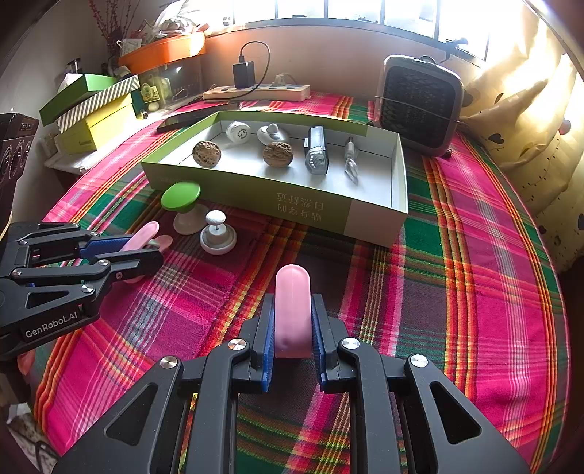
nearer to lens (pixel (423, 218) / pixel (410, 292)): pixel (410, 292)
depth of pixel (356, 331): 11.8 cm
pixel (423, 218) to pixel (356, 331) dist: 12.2 cm
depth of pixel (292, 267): 11.7 cm
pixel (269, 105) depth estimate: 38.0 cm
